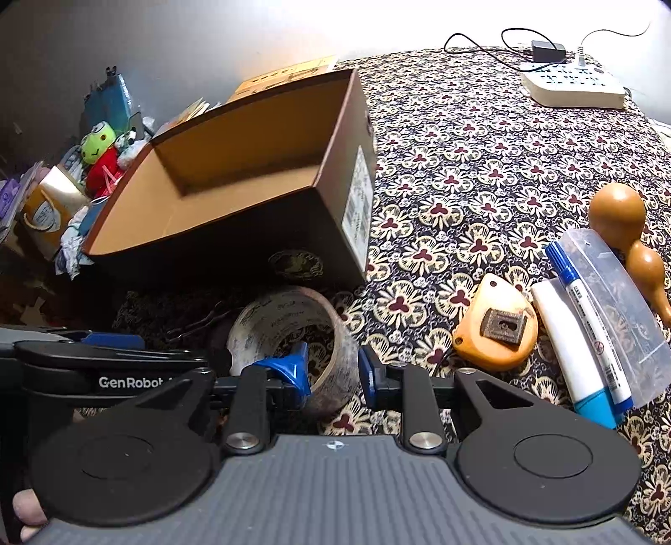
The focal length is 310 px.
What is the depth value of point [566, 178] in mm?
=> Estimated at 225 mm.
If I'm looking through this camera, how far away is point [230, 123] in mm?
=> 316 mm from the camera.
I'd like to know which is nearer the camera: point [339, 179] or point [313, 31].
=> Point [339, 179] is closer.
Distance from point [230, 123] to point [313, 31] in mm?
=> ~369 mm
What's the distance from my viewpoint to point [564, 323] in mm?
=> About 157 mm from the camera.
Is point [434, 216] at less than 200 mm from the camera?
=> no
